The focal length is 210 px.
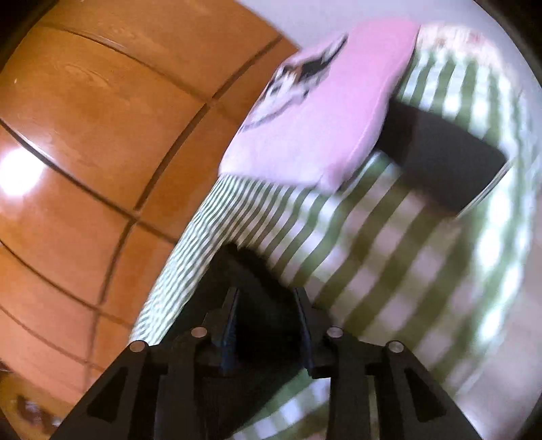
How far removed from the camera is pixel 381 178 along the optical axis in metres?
0.139

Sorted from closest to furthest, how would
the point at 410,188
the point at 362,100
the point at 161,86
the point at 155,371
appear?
the point at 155,371 → the point at 410,188 → the point at 362,100 → the point at 161,86

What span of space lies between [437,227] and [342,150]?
9.9 cm

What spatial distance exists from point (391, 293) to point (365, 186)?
88mm

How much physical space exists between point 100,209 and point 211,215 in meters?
0.366

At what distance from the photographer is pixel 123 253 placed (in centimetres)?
53.1

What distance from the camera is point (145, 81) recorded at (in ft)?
1.279

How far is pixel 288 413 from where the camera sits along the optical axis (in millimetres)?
100

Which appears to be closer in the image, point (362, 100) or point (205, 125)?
point (362, 100)

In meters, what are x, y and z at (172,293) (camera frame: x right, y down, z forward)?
(-0.194, 0.120, 0.393)

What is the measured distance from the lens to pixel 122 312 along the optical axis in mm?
579

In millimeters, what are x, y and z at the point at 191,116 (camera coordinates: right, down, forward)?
(-208, -328, 485)

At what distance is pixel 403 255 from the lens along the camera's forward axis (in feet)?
0.337

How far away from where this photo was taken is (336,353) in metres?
0.068

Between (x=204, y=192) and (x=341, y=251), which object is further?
(x=204, y=192)

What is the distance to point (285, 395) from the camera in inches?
4.33

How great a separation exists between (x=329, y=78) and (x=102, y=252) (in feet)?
2.295

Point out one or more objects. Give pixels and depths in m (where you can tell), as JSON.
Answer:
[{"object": "checked bed", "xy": [390, 257], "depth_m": 0.110}, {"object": "pink cushion", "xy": [325, 111], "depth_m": 0.181}, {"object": "pants", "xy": [250, 280]}]
